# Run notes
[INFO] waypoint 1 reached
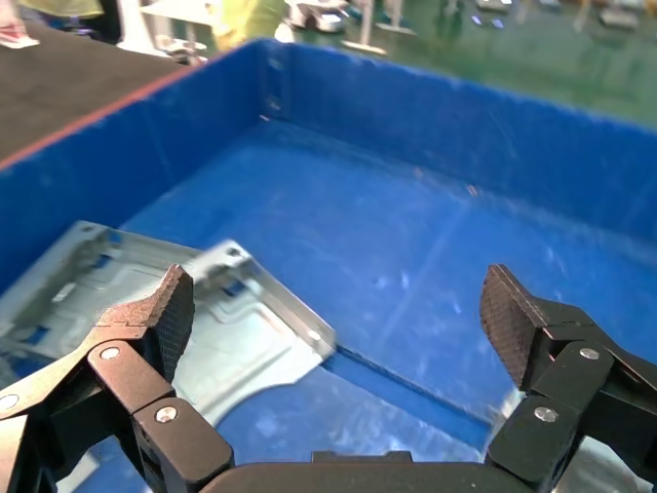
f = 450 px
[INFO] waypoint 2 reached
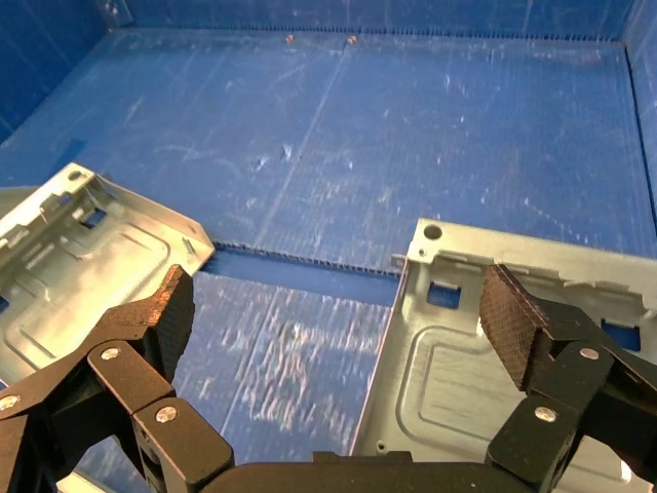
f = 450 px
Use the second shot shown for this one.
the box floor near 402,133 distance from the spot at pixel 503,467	25 cm
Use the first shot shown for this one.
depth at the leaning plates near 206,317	31 cm
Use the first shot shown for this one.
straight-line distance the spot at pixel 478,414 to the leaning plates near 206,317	19 cm
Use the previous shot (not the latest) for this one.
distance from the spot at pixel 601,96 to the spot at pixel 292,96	303 cm
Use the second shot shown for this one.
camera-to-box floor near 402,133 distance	29 cm
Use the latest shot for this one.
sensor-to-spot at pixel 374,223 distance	25 cm
